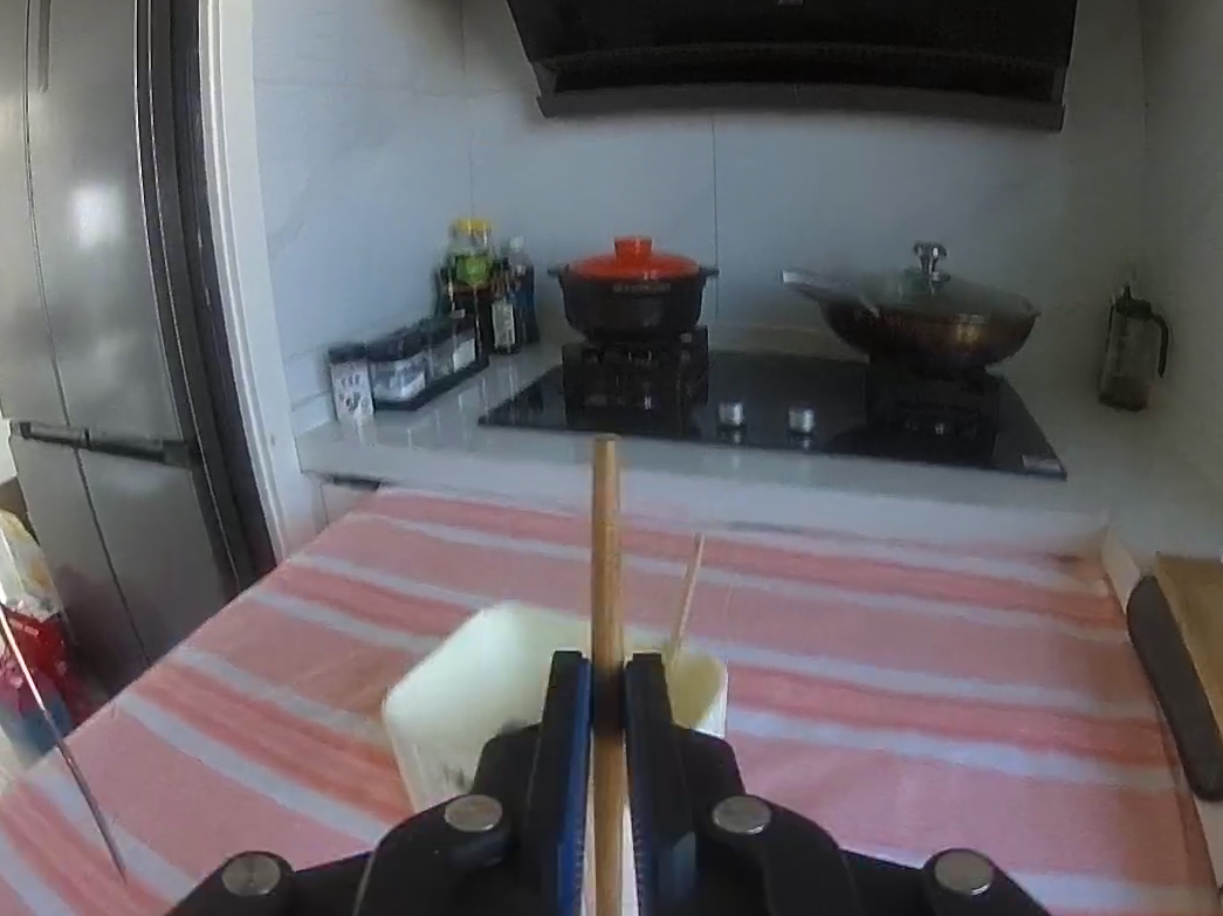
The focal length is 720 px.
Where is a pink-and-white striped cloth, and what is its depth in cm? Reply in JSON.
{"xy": [922, 697], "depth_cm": 50.1}
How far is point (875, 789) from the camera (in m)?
0.423
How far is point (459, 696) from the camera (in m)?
0.408
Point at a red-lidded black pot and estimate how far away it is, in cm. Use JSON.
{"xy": [637, 291], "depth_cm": 96.2}
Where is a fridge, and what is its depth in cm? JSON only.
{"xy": [77, 249], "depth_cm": 91.6}
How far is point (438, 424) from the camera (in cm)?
96.5
